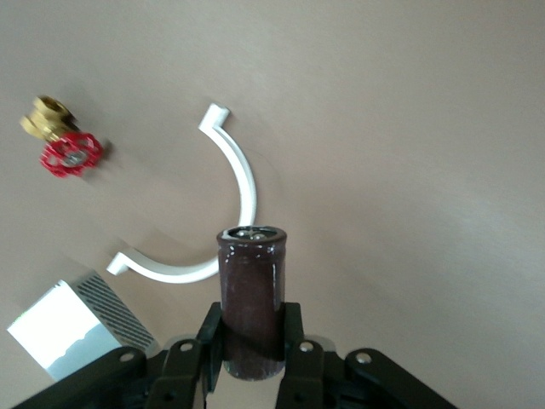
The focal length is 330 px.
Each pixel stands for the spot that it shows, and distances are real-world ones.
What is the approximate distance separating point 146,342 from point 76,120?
242mm

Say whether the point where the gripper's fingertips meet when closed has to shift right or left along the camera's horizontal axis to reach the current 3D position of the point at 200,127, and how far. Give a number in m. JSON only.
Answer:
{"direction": "left", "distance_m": 0.054}

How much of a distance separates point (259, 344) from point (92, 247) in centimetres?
29.0

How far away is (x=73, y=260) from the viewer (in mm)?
360

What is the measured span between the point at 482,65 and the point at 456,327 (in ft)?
0.78

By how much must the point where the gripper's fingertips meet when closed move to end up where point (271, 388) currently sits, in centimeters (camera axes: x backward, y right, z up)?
(-19.5, 0.6, -13.6)

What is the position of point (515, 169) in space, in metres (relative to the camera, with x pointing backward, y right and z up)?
(-0.280, 0.206, 0.033)

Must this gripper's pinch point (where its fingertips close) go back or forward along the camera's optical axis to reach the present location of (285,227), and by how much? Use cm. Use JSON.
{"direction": "forward", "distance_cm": 15.4}

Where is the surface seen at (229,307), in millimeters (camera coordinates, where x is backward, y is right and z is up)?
(-136, -19, -41)

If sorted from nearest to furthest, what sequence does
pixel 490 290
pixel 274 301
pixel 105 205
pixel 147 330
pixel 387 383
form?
pixel 387 383 < pixel 274 301 < pixel 490 290 < pixel 105 205 < pixel 147 330

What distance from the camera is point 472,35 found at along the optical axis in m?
0.26

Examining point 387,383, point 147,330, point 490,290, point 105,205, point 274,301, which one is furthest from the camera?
point 147,330

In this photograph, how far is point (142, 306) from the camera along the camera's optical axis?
0.36 meters

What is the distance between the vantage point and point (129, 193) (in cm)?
33.3

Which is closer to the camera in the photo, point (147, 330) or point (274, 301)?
point (274, 301)

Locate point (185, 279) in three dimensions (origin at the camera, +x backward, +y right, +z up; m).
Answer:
(-0.319, -0.087, -0.070)

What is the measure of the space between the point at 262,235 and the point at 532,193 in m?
0.27

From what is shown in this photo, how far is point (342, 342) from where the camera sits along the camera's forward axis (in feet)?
1.10

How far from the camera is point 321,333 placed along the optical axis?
1.106ft

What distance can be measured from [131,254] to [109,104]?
5.86 inches

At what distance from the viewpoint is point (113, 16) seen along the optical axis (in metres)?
0.30

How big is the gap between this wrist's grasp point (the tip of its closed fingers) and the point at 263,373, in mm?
29

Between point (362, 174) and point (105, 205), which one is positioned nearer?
point (362, 174)

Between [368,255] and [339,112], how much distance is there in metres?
0.14

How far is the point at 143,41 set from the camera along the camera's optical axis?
11.77 inches

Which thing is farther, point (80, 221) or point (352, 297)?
point (80, 221)

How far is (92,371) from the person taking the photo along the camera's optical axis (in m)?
0.10
